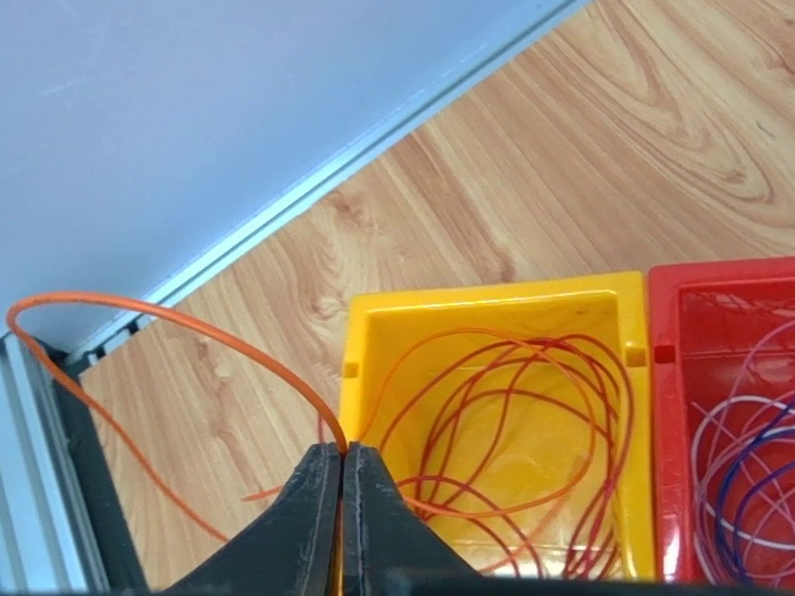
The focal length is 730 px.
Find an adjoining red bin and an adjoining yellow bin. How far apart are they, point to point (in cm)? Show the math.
Adjoining red bin: at (719, 302), depth ~ 26.7 cm
Adjoining yellow bin: at (527, 427), depth ~ 34.8 cm
Gap across the image ~ 7.1 cm
Depth gap = 34.8 - 26.7 = 8.1 cm
Distance = sqrt(gap across the image**2 + depth gap**2) = sqrt(7.1**2 + 8.1**2) = 10.8 cm
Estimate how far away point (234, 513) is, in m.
0.402
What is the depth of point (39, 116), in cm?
39.5
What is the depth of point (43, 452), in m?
0.472
